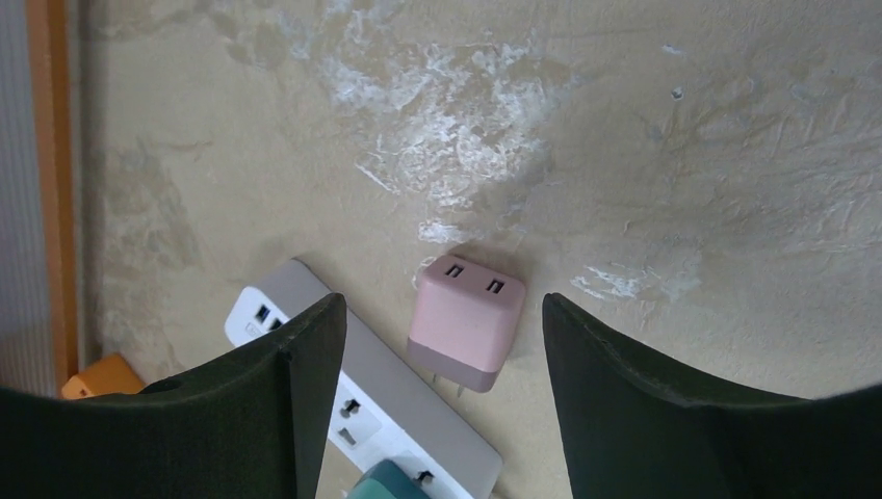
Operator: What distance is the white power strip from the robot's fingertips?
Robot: I estimate 9.1 centimetres.
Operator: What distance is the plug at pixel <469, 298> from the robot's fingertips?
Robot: I estimate 2.5 centimetres.
